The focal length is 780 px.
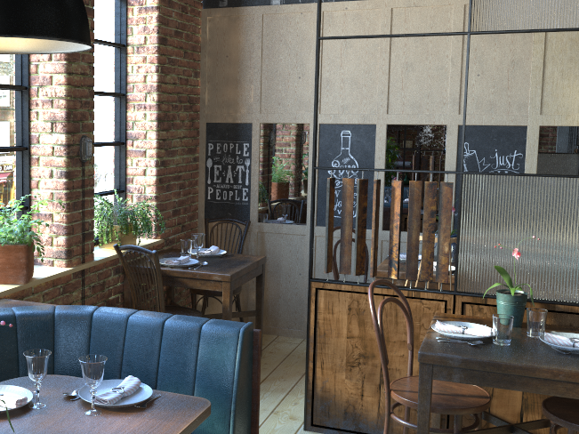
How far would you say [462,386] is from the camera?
3.82m

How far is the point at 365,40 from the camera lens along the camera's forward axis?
577cm

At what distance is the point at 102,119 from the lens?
521 cm

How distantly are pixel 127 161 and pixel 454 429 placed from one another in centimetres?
298

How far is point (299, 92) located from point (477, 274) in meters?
2.40

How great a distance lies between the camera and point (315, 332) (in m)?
4.25

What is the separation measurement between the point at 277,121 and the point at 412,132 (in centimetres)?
99

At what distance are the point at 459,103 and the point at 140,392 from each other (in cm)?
358

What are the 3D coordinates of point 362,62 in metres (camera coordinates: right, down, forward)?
(0.51, -1.11, 5.79)

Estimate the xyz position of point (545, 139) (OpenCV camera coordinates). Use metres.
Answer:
(1.67, -0.52, 5.54)

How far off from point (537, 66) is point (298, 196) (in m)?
1.84

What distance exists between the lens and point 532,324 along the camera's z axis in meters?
3.66

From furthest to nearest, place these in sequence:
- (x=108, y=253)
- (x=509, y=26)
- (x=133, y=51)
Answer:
(x=133, y=51) > (x=108, y=253) > (x=509, y=26)

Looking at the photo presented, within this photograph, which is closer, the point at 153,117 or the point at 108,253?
the point at 108,253

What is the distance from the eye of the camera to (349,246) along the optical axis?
13.7 feet

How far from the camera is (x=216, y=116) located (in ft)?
20.0

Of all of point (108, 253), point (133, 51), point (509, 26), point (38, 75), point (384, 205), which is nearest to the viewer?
point (509, 26)

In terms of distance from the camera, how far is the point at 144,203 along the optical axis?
550cm

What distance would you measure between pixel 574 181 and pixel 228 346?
5.98ft

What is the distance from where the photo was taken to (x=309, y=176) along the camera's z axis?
5.97 meters

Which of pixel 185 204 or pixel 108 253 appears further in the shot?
pixel 185 204

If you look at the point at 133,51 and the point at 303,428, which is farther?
the point at 133,51

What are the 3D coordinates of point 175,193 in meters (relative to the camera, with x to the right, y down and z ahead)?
(-0.84, -0.18, 5.77)
